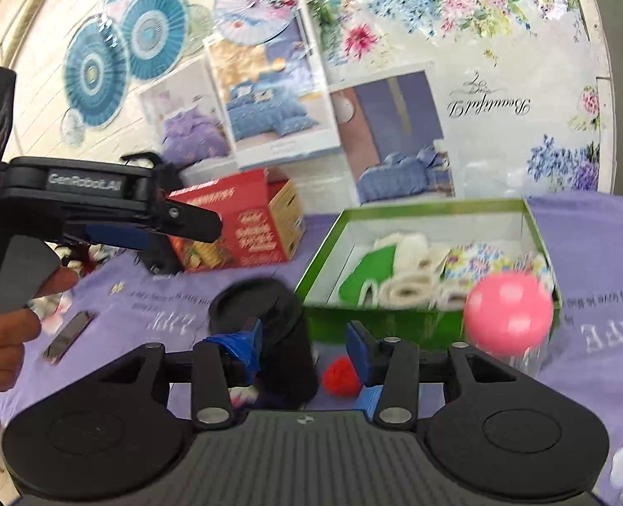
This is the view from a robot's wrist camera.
the point at 376,287 depth estimate = 14.8 in
the point at 236,155 depth estimate = 22.3 in
the point at 252,33 depth estimate = 17.4 in
the point at 453,373 depth estimate = 2.9 in
the point at 403,364 depth estimate = 3.1 in
the point at 80,77 depth estimate = 22.4 in
point-to-point distance the point at 80,77–the point at 225,190 = 24.1 in
